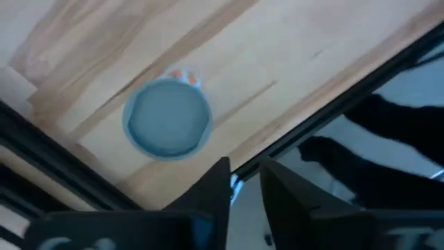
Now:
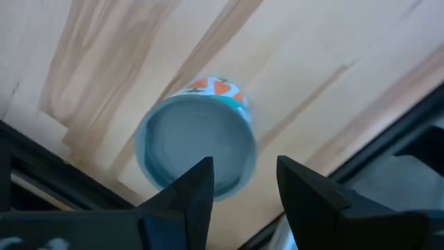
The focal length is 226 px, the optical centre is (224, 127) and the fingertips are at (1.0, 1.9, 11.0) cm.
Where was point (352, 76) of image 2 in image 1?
[276, 89]
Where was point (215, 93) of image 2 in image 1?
[189, 82]
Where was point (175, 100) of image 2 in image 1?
[162, 83]
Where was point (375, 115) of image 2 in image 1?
[289, 117]
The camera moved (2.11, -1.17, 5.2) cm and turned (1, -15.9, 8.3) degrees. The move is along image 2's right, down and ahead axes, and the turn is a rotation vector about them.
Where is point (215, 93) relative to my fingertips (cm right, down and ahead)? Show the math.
Same point in image 1: (189, 82)
Lens distortion: small
With the camera's turn undone = (189, 82) rotated by (-1, 15.9, -8.3) degrees = (246, 87)
Parallax in x = 246 − 215 = 31 px
Pixels from centre = 246 − 224 = 22 px
Depth = (focal length × move right − pixels from centre × move ahead) / parallax = (226 × 2.11 − 22 × 5.2) / 31 = (476.86 − 114.4) / 31 = 362.46 / 31 = 11.7 cm
Right of the camera = (x − centre x) × depth / focal length = (215 − 224) × 11.7 / 226 = -0.5 cm
Down from the camera = (y − centre y) × depth / focal length = (93 − 127) × 11.7 / 226 = -1.8 cm
From the fingertips = (right, down, depth) − fingertips = (-0.5, -1.8, 11.7) − (1.0, 1.9, 11.0) = (-1.5, -3.7, 0.7) cm
Would the fingertips close on that exact spot? no
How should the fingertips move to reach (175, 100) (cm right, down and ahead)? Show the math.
Same point in image 1: (162, 83)
Lens distortion: small
With the camera's turn undone = (162, 83) rotated by (-1, 15.9, -8.3) degrees = (221, 93)
Parallax in x = 221 − 175 = 46 px
Pixels from centre = 221 − 224 = -3 px
Depth = (focal length × move right − pixels from centre × move ahead) / parallax = (226 × 2.11 − (-3) × 5.2) / 46 = (476.86 − (-15.6)) / 46 = 492.46 / 46 = 10.7 cm
Right of the camera = (x − centre x) × depth / focal length = (175 − 224) × 10.7 / 226 = -2.3 cm
Down from the camera = (y − centre y) × depth / focal length = (100 − 127) × 10.7 / 226 = -1.3 cm
From the fingertips = (right, down, depth) − fingertips = (-2.3, -1.3, 10.7) − (1.0, 1.9, 11.0) = (-3.3, -3.2, -0.3) cm
Would the fingertips close on that exact spot? no
